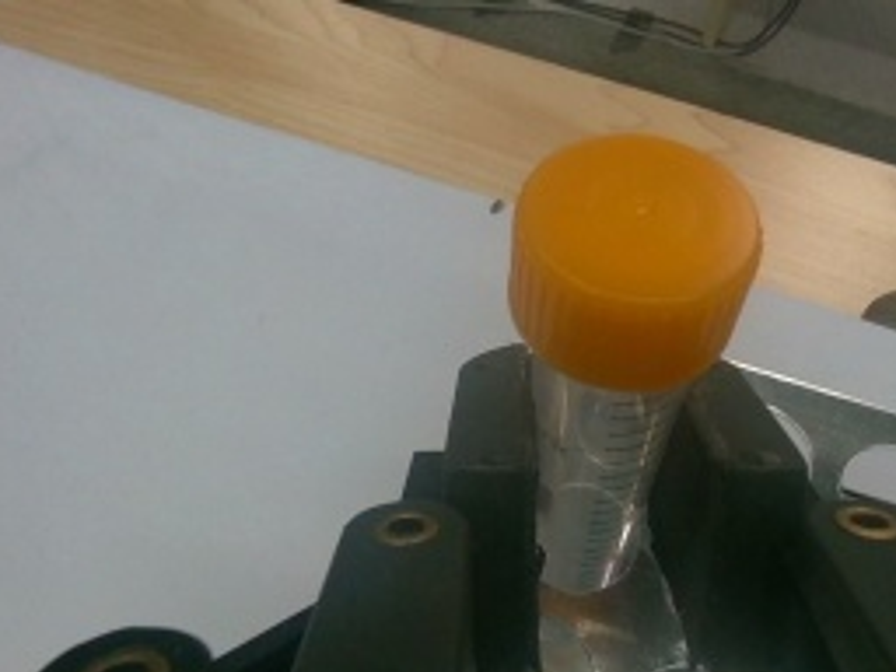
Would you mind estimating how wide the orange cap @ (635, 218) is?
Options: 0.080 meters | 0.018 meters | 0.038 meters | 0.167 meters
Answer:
0.018 meters
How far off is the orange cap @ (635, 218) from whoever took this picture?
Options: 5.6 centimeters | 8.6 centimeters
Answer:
5.6 centimeters
